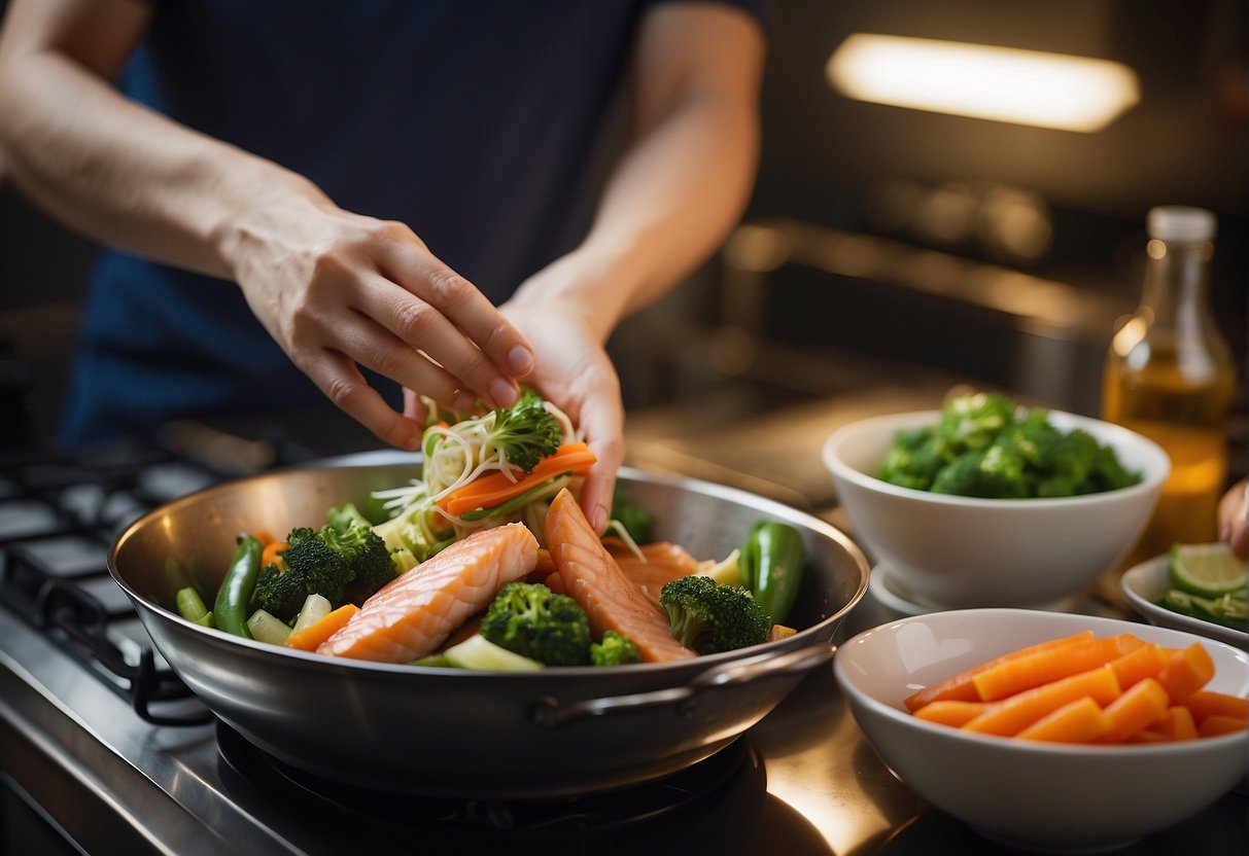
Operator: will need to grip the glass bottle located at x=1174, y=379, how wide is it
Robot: 7.5 centimeters
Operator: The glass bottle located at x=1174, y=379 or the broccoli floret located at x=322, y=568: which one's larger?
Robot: the glass bottle
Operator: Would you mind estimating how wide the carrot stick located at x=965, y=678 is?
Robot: 1.4 centimeters
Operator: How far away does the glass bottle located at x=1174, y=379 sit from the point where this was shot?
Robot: 111.1 centimeters
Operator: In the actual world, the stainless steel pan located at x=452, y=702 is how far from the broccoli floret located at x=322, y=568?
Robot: 14.6 centimeters
